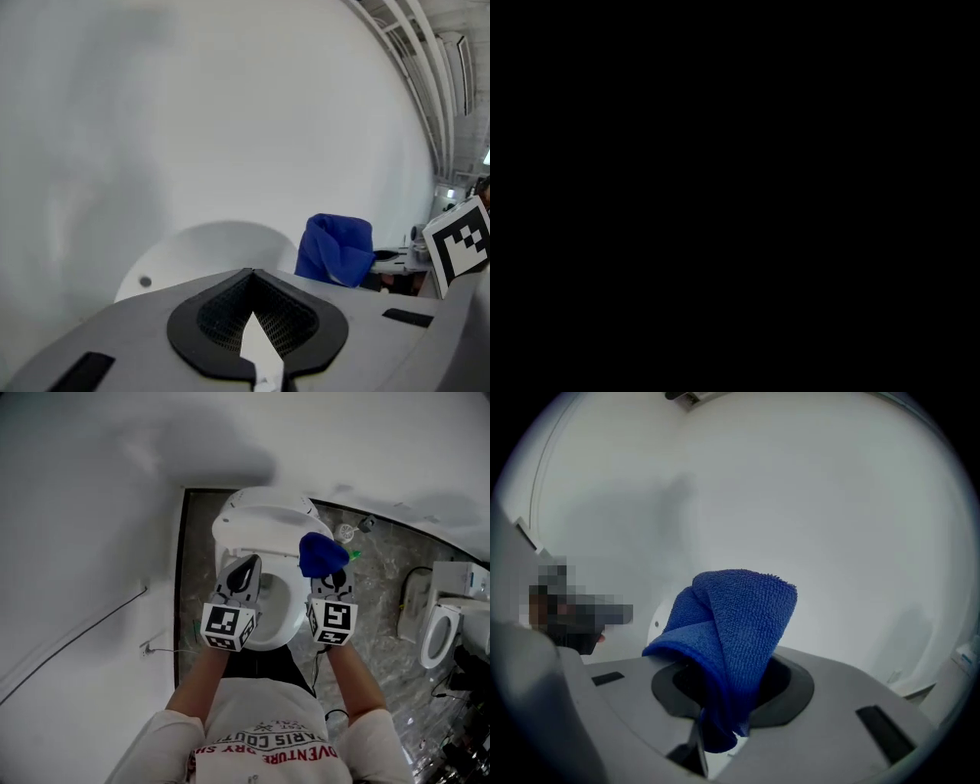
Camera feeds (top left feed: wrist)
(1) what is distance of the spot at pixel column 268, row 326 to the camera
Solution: 0.082 m.
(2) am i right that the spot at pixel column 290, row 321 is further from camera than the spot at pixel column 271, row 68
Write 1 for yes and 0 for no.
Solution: 0
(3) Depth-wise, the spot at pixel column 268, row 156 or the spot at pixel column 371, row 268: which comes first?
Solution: The spot at pixel column 371, row 268.
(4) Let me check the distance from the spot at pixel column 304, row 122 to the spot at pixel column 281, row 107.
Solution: 0.077 m.
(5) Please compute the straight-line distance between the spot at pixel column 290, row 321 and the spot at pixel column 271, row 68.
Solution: 0.512 m.
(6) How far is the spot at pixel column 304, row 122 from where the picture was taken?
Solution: 0.371 m.
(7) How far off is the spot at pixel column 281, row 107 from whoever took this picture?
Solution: 0.354 m.
